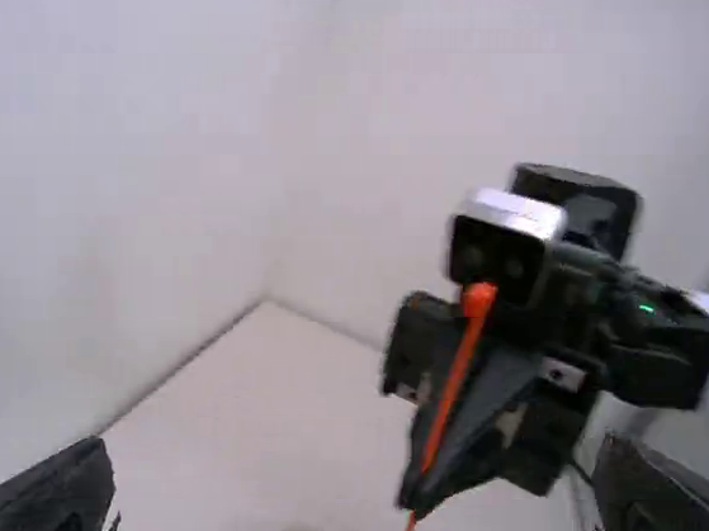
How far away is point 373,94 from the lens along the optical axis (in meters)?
0.912

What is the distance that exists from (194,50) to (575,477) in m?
0.870

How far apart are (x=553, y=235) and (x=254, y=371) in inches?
29.35

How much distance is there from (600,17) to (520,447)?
0.791 meters

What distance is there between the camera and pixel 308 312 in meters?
1.081

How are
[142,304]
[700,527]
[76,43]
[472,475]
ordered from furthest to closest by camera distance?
[142,304], [76,43], [472,475], [700,527]

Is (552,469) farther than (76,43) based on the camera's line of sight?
No

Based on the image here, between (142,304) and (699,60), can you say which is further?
(699,60)

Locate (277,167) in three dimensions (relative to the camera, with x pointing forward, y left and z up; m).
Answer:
(0.966, 0.150, 0.189)

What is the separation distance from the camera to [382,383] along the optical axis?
27.2 centimetres

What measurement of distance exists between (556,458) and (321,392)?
669mm

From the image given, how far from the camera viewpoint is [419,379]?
0.248 metres

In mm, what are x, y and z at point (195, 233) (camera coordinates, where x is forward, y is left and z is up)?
(742, 238, 47)

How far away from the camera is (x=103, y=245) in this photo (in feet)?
1.809

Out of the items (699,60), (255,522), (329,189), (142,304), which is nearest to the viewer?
(255,522)

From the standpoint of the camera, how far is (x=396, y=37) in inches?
34.39

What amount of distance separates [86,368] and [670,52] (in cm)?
95.4

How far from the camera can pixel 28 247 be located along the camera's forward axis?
0.451m

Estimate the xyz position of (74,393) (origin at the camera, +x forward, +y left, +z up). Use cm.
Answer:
(58.5, 33.7, -15.4)

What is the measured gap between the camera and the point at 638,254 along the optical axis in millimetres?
870

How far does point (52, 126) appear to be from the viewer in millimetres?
433

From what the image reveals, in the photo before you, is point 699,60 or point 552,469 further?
point 699,60

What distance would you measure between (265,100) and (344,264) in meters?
0.361
